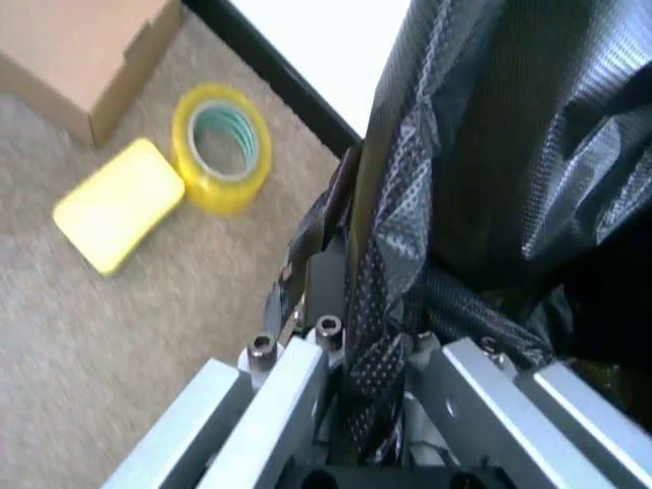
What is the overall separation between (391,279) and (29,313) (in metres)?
0.364

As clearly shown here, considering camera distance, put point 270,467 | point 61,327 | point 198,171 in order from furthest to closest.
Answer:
1. point 198,171
2. point 61,327
3. point 270,467

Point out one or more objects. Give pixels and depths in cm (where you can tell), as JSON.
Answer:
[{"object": "garbage bag", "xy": [509, 153]}, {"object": "box", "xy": [82, 51], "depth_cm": 33.6}, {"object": "yellow sponge", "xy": [118, 203], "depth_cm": 34.2}]

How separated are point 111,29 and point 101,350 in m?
0.259

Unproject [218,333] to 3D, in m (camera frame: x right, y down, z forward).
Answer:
(-0.121, 0.075, 0.380)

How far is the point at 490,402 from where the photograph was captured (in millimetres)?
68

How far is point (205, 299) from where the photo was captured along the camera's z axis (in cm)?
38.3

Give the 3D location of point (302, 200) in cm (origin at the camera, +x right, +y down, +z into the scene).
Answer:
(-3.1, -5.2, 48.4)

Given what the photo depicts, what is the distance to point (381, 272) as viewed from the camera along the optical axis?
0.277 ft

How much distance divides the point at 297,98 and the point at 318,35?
0.087 m

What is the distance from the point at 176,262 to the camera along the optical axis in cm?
37.9

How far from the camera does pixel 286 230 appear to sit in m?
0.459

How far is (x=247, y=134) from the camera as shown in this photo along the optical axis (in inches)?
17.15

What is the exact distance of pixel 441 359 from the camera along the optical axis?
82mm

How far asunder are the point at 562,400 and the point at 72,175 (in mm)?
431

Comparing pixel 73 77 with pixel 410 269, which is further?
pixel 73 77

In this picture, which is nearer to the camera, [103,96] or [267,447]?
[267,447]

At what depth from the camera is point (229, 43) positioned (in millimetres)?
482
